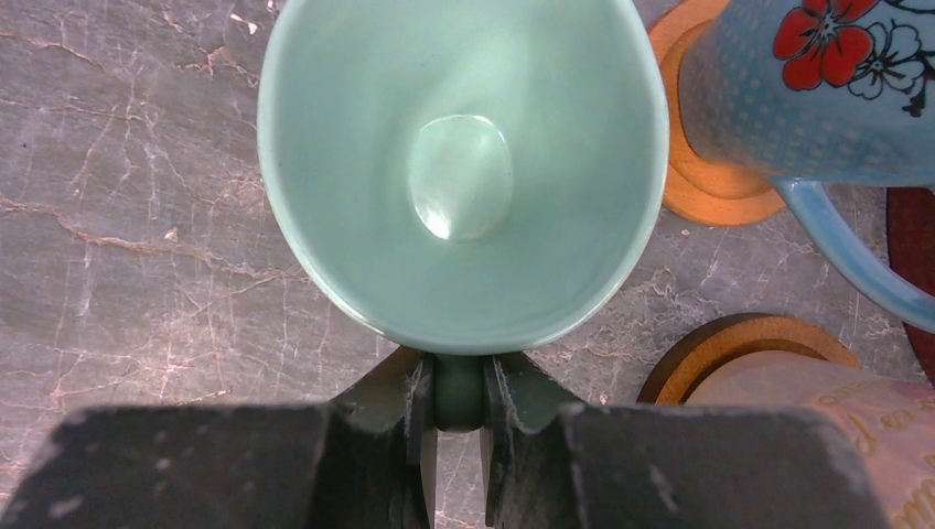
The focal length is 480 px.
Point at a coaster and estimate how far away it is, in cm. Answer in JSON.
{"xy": [738, 335], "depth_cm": 18.6}
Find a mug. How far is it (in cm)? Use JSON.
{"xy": [462, 118], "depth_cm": 15.1}
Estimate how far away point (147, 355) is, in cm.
16.0
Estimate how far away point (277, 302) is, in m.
0.166
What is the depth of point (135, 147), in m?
0.155
